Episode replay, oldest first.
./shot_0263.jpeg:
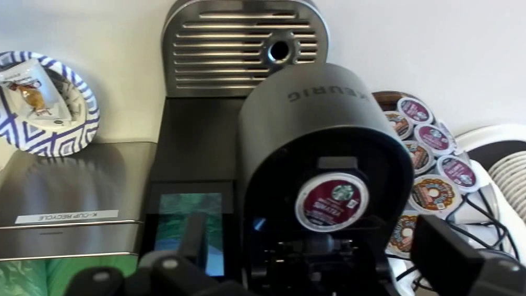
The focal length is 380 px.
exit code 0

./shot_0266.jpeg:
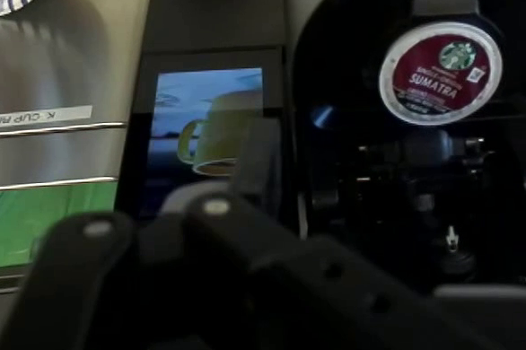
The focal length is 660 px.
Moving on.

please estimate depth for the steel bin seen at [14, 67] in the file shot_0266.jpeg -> Roughly 50.2 cm.
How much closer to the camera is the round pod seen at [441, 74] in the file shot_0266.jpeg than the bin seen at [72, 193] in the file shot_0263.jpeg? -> 22.9 cm.
